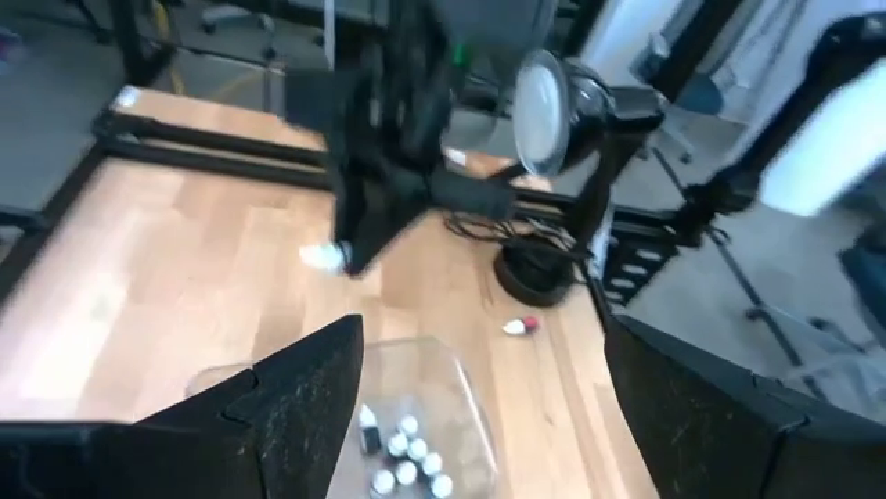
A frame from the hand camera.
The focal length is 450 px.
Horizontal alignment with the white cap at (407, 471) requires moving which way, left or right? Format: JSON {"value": "left"}
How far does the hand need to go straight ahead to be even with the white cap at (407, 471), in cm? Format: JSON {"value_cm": 23.1}
